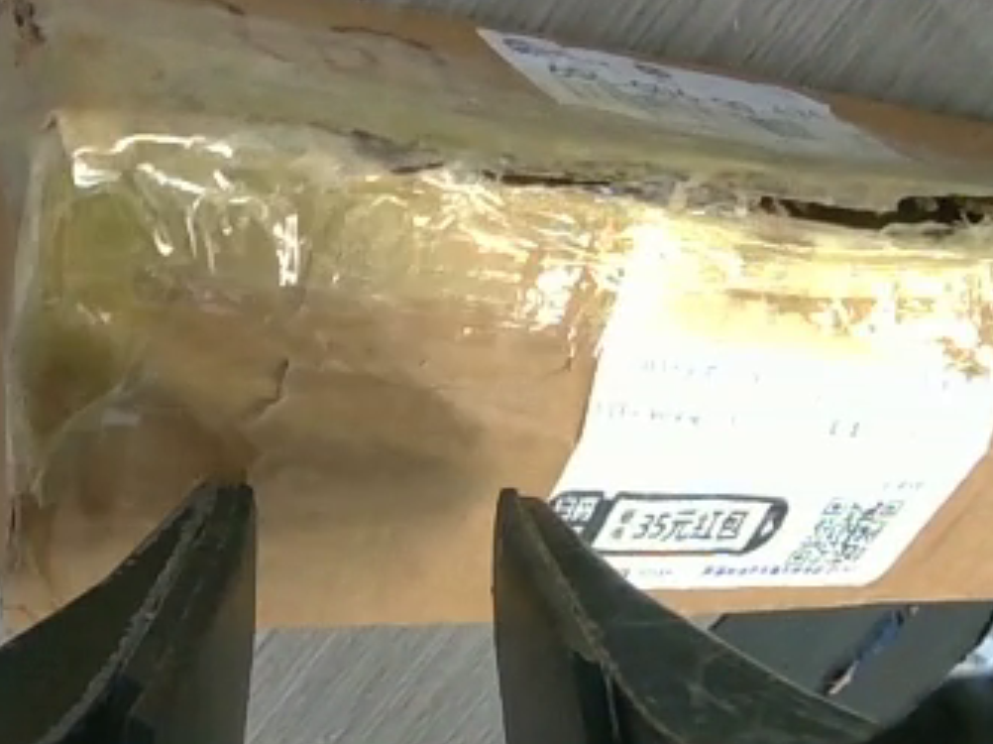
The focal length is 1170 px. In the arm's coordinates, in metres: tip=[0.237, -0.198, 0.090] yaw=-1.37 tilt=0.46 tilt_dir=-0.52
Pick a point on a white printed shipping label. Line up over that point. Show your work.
White printed shipping label: pixel (709, 105)
Going straight down, the gripper lands at: (362, 491)
Error right in the picture ≈ 0.073 m
Error up in the picture ≈ 0.032 m
Picture right, in the arm's axes = (cos(yaw), sin(yaw)) = (cos(-1.37), sin(-1.37)) = (0.199, -0.980)
Picture up, in the arm's axes = (-sin(yaw), cos(yaw)) = (0.980, 0.199)
Move = error right * picture right + error up * picture up = 0.073 * (0.199, -0.980) + 0.032 * (0.980, 0.199) = (0.046, -0.065) m
New position = tip + move = (0.237, -0.198) + (0.046, -0.065) = (0.283, -0.263) m
Length of the move = sqrt(0.046^2 + (-0.065)^2) = 0.080 m
Lined up to begin with (within 0.02 m)? 0.080 >= 0.02, so no
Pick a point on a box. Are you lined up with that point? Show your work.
Box: pixel (390, 269)
Going straight down, the gripper lands at: (362, 491)
Error right in the picture ≈ 0.004 m
Error up in the picture ≈ 0.032 m
Picture right, in the arm's axes = (cos(yaw), sin(yaw)) = (cos(-1.37), sin(-1.37)) = (0.199, -0.980)
Picture up, in the arm's axes = (-sin(yaw), cos(yaw)) = (0.980, 0.199)
Move = error right * picture right + error up * picture up = 0.004 * (0.199, -0.980) + 0.032 * (0.980, 0.199) = (0.032, 0.002) m
New position = tip + move = (0.237, -0.198) + (0.032, 0.002) = (0.269, -0.196) m
Length of the move = sqrt(0.032^2 + 0.002^2) = 0.032 m
Lined up (within 0.02 m)? 0.032 >= 0.02, so no
